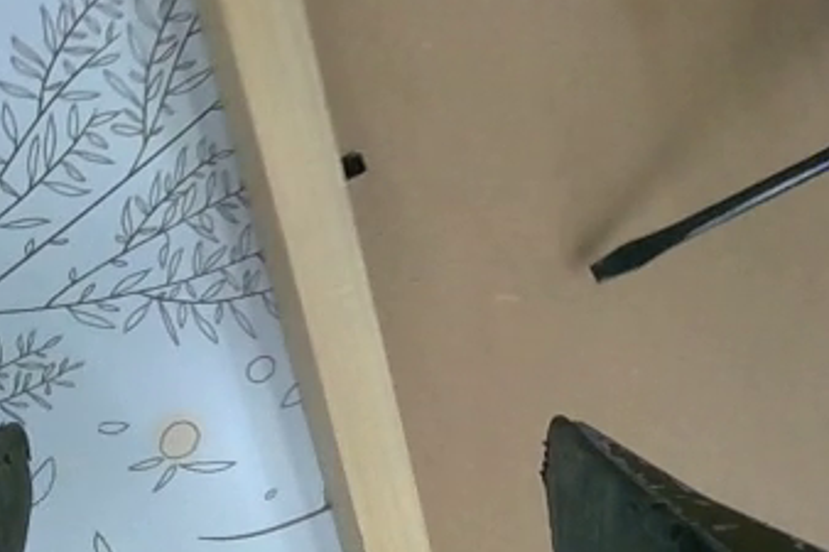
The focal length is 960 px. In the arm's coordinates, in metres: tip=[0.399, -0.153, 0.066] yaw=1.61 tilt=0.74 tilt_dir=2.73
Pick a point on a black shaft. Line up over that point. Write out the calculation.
Black shaft: at (631, 256)
Spot straight below the gripper: (192, 373)
Offset right in the image ≈ 0.101 m
Offset up in the image ≈ 0.021 m
Image right, in the arm's axes = (cos(yaw), sin(yaw)) = (cos(1.61), sin(1.61)) = (-0.039, 0.999)
Image up, in the arm's axes = (-sin(yaw), cos(yaw)) = (-0.999, -0.039)
Move = offset right · image right + offset up · image up = 0.101 · (-0.039, 0.999) + 0.021 · (-0.999, -0.039) = (-0.025, 0.100) m
New position = tip + move = (0.399, -0.153) + (-0.025, 0.100) = (0.374, -0.053) m
Distance to move = √((-0.025)² + 0.100²) = 0.103 m
Lined up before the move (within 0.02 m)? 0.103 ≥ 0.02, so no
